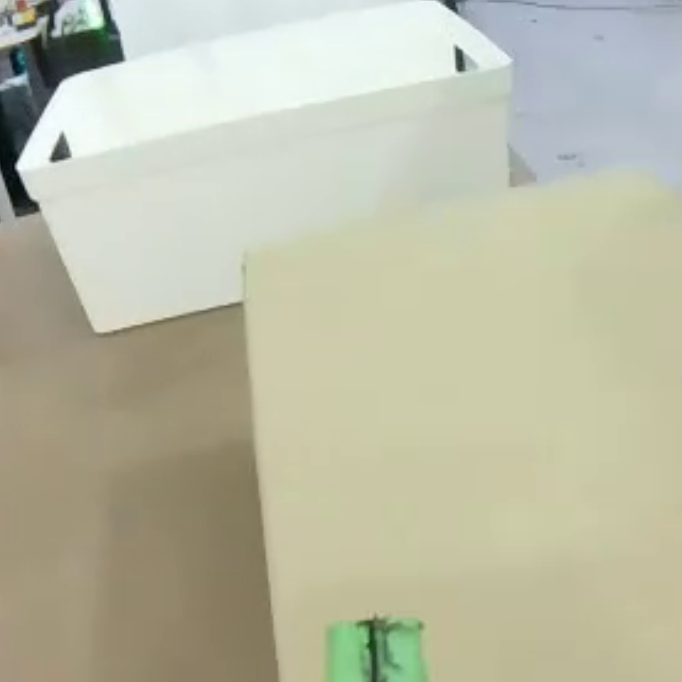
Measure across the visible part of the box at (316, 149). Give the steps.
Actual size: about 32.9 cm
Endpoints: (45, 214), (508, 104)
Apparent size = sqrt((508 - 45)^2 + (214 - 104)^2) = 476 px
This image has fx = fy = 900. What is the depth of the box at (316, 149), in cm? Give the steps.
Distance = focal length * actual size / apparent size = 900 * 32.9 / 476 = 62.2 cm
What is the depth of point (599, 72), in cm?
381.2
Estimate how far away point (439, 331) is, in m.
0.367
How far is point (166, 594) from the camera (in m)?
0.430
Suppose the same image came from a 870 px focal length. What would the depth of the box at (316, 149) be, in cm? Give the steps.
Distance = focal length * actual size / apparent size = 870 * 32.9 / 476 = 60.1 cm
